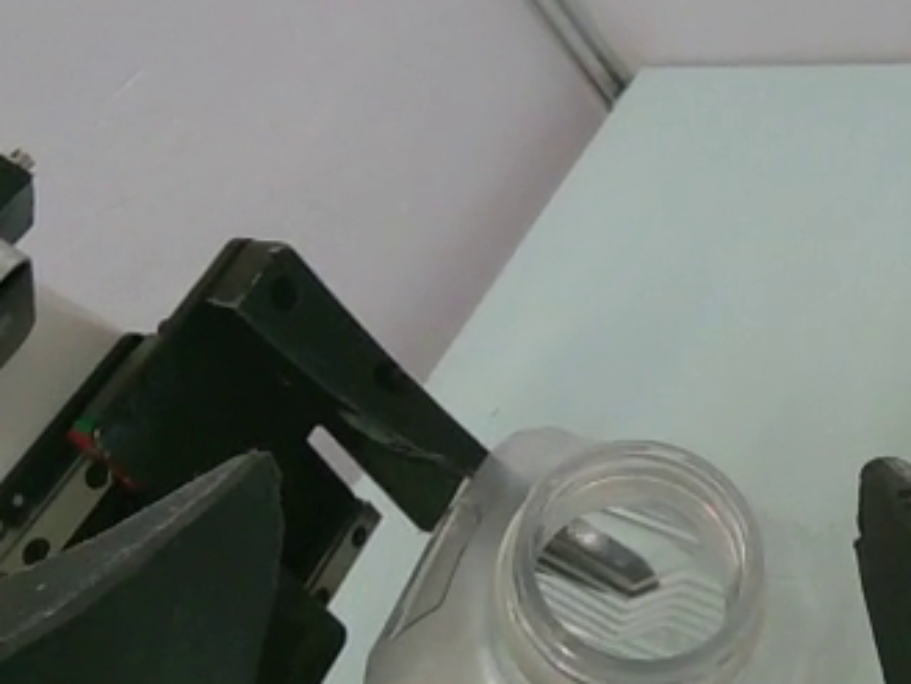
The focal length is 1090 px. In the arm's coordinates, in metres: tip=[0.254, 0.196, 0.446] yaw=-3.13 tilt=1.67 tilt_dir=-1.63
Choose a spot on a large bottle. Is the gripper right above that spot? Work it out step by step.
Large bottle: at (602, 679)
Where the gripper would land: (654, 565)
Error right in the image ≈ -0.012 m
Error up in the image ≈ -0.014 m
Image right, in the arm's axes = (cos(yaw), sin(yaw)) = (cos(-3.13), sin(-3.13)) = (-1.000, -0.012)
Image up, in the arm's axes = (-sin(yaw), cos(yaw)) = (0.012, -1.000)
Move = error right * image right + error up * image up = -0.012 * (-1.000, -0.012) + (-0.014) * (0.012, -1.000) = (0.012, 0.014) m
New position = tip + move = (0.254, 0.196) + (0.012, 0.014) = (0.266, 0.210) m
Distance to move = sqrt(0.012^2 + 0.014^2) = 0.018 m
Lined up (within 0.02 m)? 0.018 < 0.02, so yes
